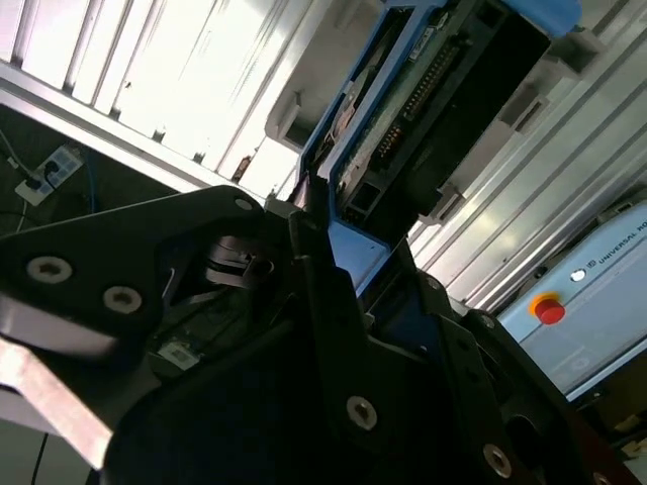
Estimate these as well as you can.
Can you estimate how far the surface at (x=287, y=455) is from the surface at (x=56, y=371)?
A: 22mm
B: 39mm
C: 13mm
B

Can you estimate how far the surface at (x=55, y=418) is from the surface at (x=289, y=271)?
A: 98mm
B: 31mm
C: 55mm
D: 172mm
C

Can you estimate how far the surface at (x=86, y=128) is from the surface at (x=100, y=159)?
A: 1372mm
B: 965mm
B

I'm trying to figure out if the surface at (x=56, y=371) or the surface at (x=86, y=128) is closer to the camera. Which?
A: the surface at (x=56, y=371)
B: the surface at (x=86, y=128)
A

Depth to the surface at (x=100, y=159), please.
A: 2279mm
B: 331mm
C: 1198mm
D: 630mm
C

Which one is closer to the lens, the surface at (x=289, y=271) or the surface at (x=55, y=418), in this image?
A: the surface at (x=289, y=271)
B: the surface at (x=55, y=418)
B

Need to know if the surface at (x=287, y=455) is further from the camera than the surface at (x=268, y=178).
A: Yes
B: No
B

